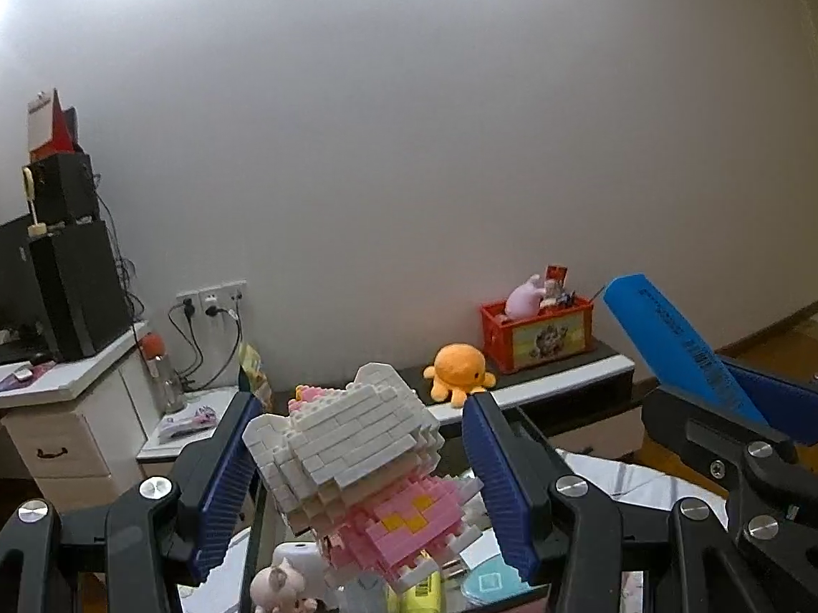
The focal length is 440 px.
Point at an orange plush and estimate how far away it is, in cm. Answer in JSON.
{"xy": [460, 375], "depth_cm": 114.4}
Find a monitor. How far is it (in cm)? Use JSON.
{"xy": [3, 286], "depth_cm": 113.5}
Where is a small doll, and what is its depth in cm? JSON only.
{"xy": [281, 591], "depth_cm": 23.9}
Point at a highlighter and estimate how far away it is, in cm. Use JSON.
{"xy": [682, 355], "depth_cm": 10.0}
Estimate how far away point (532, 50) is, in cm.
125.7
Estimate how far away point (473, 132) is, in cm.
130.5
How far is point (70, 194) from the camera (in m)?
1.038
